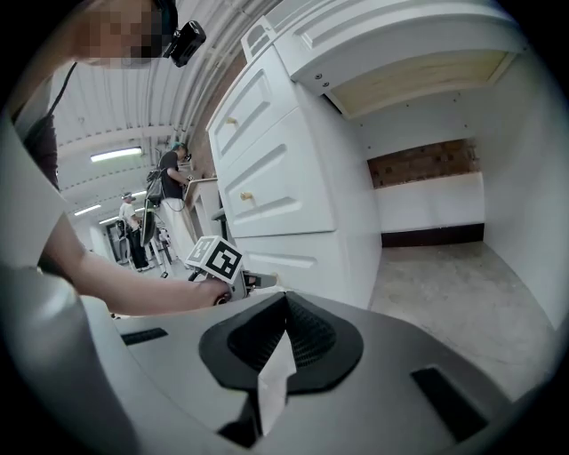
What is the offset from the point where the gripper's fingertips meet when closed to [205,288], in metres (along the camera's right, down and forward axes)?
(-0.131, 0.055, 0.093)

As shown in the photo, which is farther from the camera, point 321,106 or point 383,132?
point 383,132

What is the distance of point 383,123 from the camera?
474 millimetres

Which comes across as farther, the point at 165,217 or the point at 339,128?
the point at 165,217

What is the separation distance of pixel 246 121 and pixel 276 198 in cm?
21.6

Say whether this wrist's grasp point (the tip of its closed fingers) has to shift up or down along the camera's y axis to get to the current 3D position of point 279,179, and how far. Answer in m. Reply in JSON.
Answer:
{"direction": "up", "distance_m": 0.144}

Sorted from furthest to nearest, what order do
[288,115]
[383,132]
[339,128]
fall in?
[383,132] → [339,128] → [288,115]

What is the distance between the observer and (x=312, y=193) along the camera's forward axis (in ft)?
0.701

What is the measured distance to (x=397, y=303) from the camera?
0.321 meters

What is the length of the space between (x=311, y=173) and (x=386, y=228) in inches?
27.47

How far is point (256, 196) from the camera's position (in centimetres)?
31.6

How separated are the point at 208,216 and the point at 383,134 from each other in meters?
1.209

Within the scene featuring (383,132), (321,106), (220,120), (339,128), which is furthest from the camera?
(383,132)

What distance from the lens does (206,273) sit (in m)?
0.206

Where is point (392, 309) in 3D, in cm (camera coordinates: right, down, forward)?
(33.1, 26.0, 31.0)

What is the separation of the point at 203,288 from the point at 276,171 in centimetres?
25.4

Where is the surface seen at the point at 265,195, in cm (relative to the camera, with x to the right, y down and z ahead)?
(-4.5, -6.8, 29.4)

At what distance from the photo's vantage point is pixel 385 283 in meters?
0.426

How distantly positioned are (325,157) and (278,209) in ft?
0.451

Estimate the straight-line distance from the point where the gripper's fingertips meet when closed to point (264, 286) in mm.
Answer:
207

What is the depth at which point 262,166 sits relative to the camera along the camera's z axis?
27.8cm

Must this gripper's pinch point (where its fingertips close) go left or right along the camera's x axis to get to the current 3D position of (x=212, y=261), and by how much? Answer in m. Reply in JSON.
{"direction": "left", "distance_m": 0.112}

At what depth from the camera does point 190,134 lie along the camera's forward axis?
2.356 meters

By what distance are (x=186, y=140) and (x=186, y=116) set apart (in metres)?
0.886

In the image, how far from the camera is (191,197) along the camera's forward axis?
1.171 m

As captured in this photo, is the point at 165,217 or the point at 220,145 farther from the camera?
the point at 165,217

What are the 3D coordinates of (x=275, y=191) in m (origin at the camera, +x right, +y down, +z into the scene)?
(-0.022, -0.071, 0.270)
